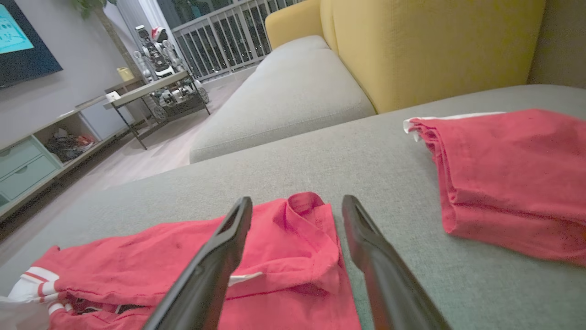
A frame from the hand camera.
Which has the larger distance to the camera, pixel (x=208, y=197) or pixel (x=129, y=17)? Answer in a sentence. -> The farther one is pixel (x=129, y=17).
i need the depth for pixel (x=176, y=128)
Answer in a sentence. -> The depth is 233 centimeters.
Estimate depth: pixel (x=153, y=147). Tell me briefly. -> 204 centimeters.
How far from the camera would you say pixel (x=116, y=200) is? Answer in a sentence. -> It's roughly 43 centimeters from the lens.
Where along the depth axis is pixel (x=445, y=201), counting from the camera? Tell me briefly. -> 18 centimeters, roughly.
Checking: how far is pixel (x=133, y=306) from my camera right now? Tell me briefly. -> Approximately 21 centimeters.
